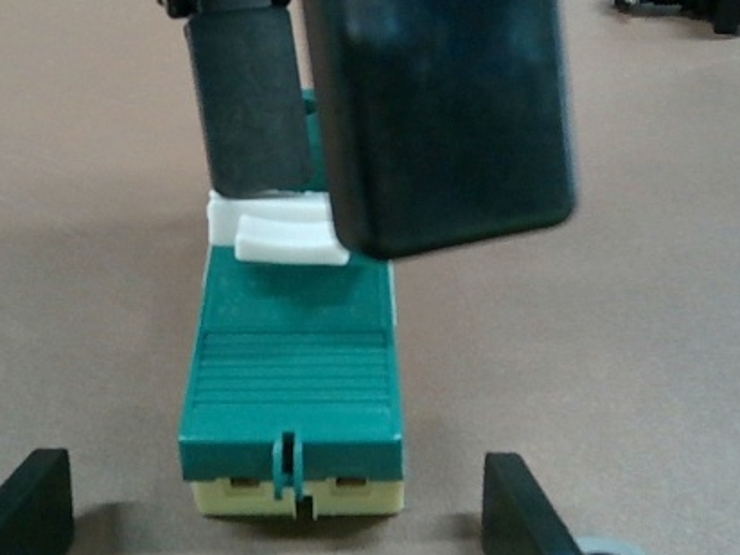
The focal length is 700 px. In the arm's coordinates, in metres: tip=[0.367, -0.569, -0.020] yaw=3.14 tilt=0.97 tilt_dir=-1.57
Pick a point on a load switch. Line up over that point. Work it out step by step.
Load switch: at (293, 365)
Where the gripper would land: (276, 491)
Gap right in the picture ≈ 0.006 m
Gap up in the picture ≈ 0.007 m
Picture right, in the arm's axes = (cos(yaw), sin(yaw)) = (cos(3.14), sin(3.14)) = (-1.000, 0.002)
Picture up, in the arm's axes = (-sin(yaw), cos(yaw)) = (-0.002, -1.000)
Move = gap right × picture right + gap up × picture up = 0.006 × (-1.000, 0.002) + 0.007 × (-0.002, -1.000) = (-0.006, -0.007) m
Goal = tip + move = (0.367, -0.569) + (-0.006, -0.007) = (0.361, -0.576) m
Distance to move = √((-0.006)² + (-0.007)²) = 0.009 m
Lined up before the move (within 0.02 m)? 0.009 < 0.02, so yes
